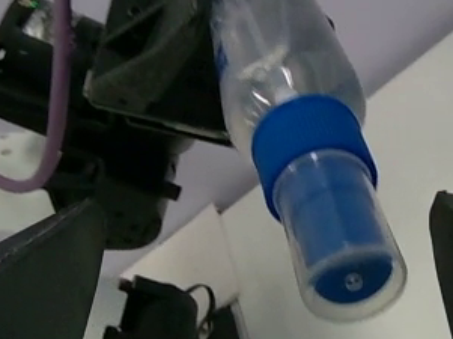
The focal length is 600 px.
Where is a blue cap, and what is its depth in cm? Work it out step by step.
Position in the image: (312, 122)
Endpoints: (255, 170), (360, 132)
Span in the image = √((360 - 255)² + (170 - 132)²) = 112 px
Physical span ≈ 2.2 cm
Distance = focal length × physical span / span in the image = 600 × 2.2 / 112 = 11.8 cm
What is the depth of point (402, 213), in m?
0.58
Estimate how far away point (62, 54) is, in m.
0.30
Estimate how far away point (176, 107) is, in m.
0.24
